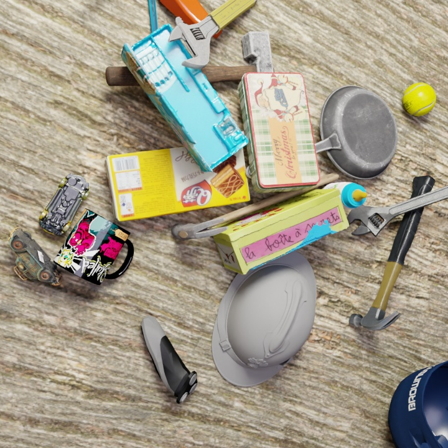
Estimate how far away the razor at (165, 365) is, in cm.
98.7
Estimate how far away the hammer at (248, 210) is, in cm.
103.0
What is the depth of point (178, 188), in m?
0.95
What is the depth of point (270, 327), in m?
0.96
